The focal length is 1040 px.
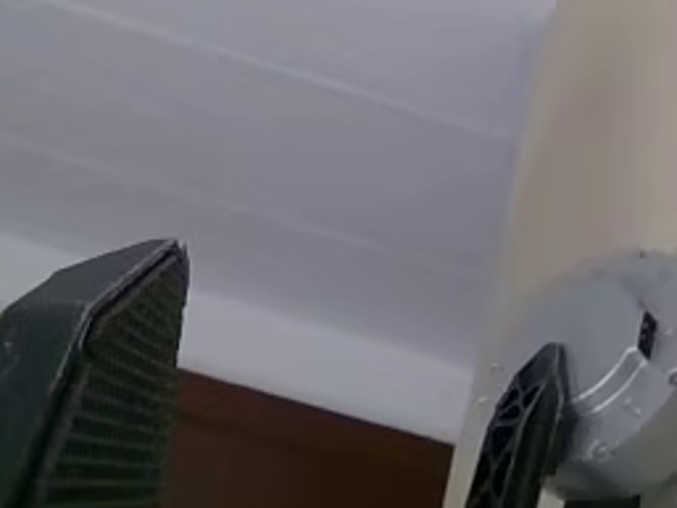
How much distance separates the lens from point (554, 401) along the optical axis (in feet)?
1.087

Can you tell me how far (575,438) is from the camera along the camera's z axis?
326 millimetres

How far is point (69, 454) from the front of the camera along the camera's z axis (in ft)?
0.229

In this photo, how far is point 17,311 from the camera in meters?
0.081

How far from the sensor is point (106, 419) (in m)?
0.078

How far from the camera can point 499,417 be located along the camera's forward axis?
0.339m

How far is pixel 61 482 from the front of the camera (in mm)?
69

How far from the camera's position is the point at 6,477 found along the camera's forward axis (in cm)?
6.5
